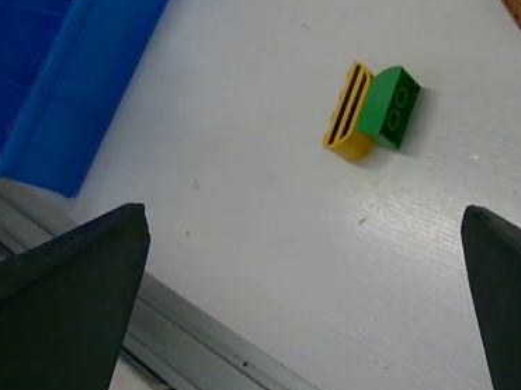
Horizontal alignment with the green brick at column 393, row 90 requires moving which way, left or right?
right
find the forward offset of the green brick at column 393, row 90 from the fingertips along the tool axis
Report lengths in m.
0.173 meters
